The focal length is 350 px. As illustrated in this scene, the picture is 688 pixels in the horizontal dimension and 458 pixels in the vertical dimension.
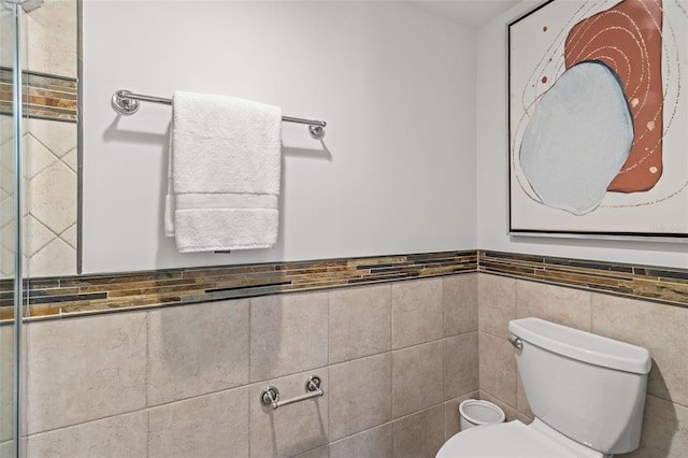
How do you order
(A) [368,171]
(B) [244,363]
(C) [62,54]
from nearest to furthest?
1. (C) [62,54]
2. (B) [244,363]
3. (A) [368,171]

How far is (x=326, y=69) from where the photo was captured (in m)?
1.33

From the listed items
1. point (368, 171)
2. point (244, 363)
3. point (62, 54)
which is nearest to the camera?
point (62, 54)

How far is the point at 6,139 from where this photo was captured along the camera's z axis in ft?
2.78

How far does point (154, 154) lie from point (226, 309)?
0.53m

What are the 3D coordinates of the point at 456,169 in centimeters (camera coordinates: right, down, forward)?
(54, -29, 168)

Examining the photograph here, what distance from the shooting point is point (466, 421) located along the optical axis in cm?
154

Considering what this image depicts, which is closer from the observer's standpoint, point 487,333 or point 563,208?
point 563,208

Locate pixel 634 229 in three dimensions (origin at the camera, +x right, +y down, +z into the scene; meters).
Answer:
(0.96, 0.00, 1.15)

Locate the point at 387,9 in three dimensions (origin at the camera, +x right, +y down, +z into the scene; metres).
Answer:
(0.18, -0.92, 1.46)

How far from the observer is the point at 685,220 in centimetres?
104

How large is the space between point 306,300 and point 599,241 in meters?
1.08

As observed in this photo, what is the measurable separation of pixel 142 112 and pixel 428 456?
5.82ft

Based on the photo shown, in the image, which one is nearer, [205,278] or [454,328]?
[205,278]

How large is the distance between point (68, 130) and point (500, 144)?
162 cm

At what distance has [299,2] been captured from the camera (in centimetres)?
127

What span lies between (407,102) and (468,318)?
105 cm

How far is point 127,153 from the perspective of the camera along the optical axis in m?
1.02

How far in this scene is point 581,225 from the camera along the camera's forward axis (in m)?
1.30

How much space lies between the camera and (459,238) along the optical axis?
5.53 feet

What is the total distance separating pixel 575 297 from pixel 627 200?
395 millimetres

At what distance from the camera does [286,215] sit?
1252 mm
